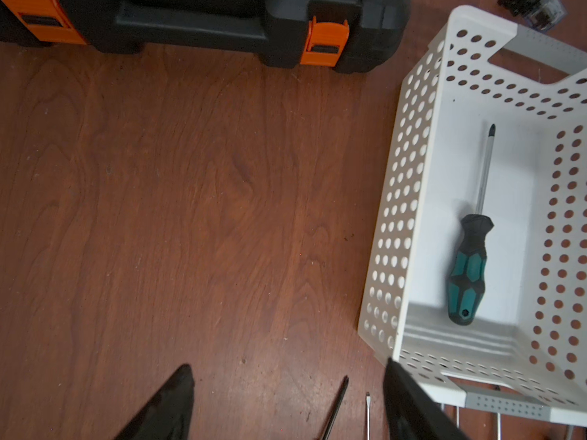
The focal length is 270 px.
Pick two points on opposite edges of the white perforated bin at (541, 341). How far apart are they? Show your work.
Actual span ~ 29.7 cm
Edge pixels: (480, 408), (541, 34)
Span in pixels = sqrt((541 - 480)**2 + (408 - 34)**2) = 379 px
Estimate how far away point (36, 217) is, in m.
0.238
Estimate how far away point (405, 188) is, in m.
0.240
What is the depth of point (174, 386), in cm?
8.0
